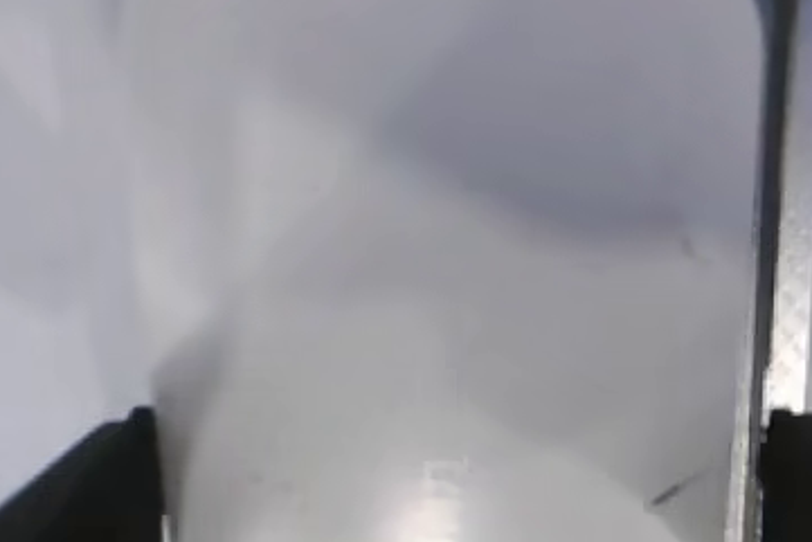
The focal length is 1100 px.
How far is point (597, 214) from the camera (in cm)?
11.2
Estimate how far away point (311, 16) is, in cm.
10.7
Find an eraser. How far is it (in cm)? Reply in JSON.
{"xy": [444, 302], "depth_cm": 11.4}
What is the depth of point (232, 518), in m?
0.12
